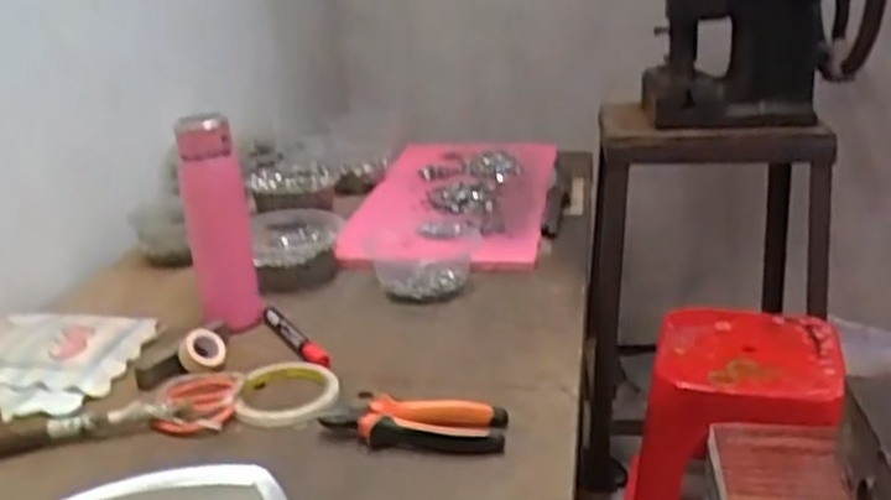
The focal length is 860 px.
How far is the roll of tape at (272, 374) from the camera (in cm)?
77.3
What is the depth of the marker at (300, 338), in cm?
87.4
